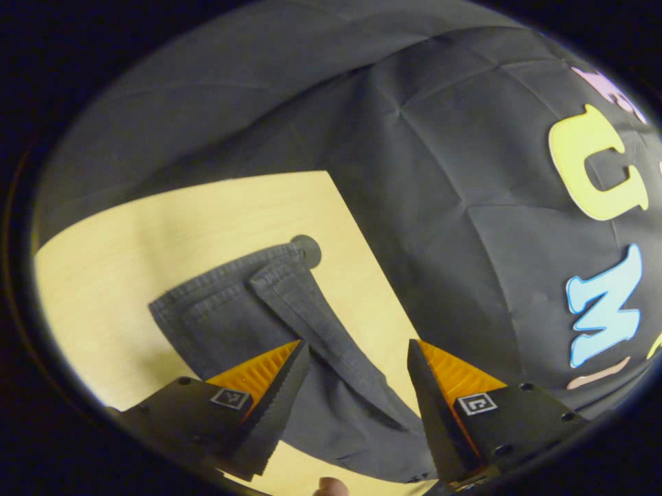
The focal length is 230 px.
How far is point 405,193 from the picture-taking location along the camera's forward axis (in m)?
0.609

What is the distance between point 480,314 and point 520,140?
0.555 m

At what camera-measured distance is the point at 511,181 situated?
1.275 feet

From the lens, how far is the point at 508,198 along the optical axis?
0.409 m

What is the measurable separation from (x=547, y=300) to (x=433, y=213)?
1.478 feet

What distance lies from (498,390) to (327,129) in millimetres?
960

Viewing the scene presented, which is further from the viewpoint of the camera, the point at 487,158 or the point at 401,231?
the point at 401,231

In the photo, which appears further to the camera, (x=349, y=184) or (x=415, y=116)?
(x=349, y=184)

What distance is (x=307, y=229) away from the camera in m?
0.403

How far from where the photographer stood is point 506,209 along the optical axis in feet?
1.379

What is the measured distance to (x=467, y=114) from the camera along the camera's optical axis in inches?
15.90

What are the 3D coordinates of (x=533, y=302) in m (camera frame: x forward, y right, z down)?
(0.397, 0.549, 0.173)

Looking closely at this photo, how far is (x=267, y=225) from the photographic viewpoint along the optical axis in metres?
0.353

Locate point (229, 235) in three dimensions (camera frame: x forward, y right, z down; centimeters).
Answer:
(30.3, -15.1, -2.0)

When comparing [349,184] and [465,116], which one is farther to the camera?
[349,184]

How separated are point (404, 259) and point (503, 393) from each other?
607 mm

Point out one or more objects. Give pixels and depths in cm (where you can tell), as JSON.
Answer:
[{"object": "dark grey jeans", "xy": [232, 317]}, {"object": "light wooden table", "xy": [114, 275]}, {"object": "black cloth wall", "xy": [459, 207], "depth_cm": 51.1}]

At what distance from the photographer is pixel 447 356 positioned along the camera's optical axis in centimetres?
10.3
